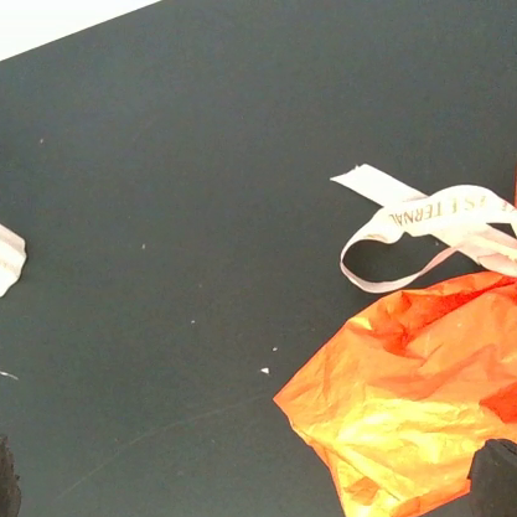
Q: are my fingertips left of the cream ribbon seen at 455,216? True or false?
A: True.
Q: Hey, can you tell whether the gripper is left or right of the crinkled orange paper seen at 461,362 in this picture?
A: Left.
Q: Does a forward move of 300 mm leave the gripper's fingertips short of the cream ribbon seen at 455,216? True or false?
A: False.
